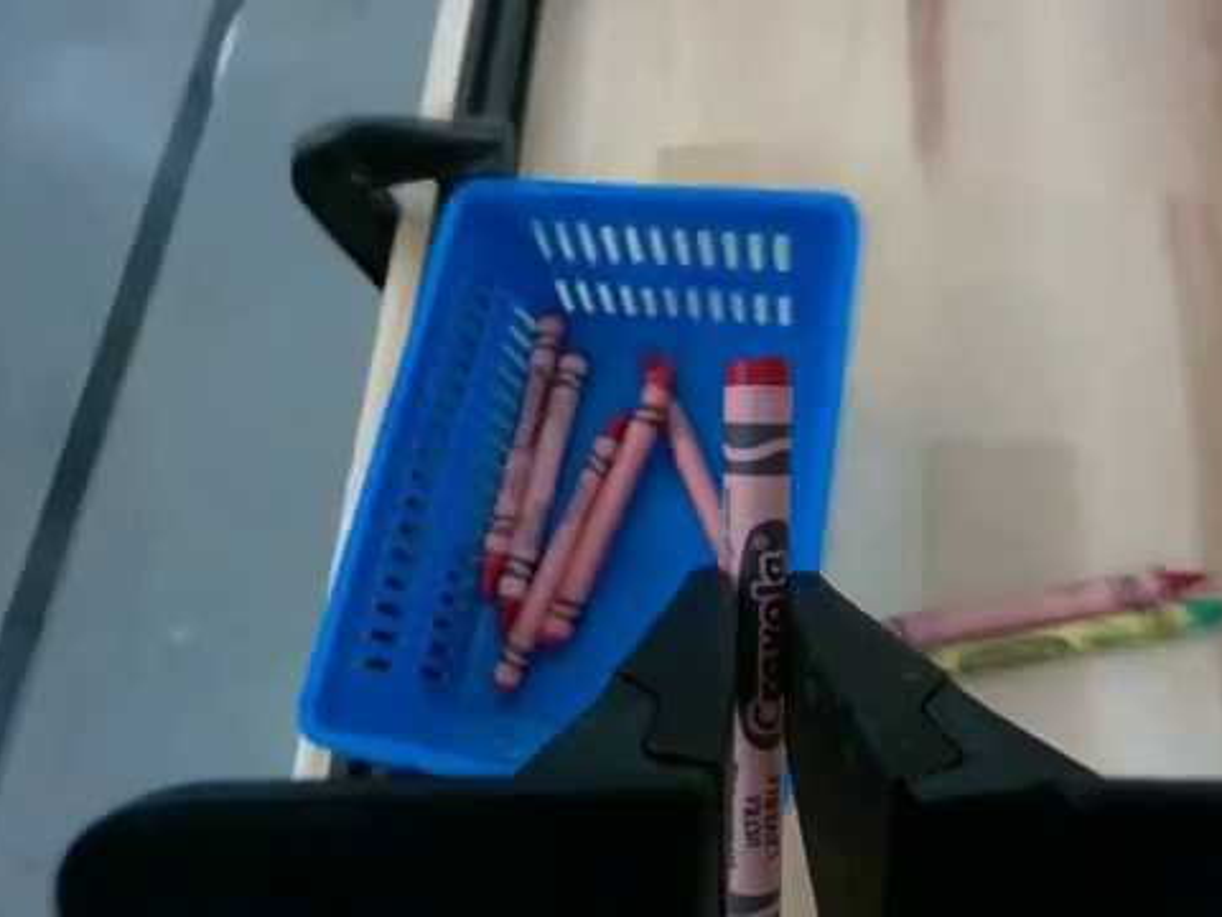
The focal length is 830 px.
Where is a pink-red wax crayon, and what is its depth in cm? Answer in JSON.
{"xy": [533, 612], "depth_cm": 23.6}
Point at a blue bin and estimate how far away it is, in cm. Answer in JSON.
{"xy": [703, 276], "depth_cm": 24.2}
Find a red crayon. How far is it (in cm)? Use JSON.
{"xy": [759, 378], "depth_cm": 10.0}
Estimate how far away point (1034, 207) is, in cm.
26.0
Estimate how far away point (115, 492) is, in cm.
130.8
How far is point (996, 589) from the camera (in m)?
0.227
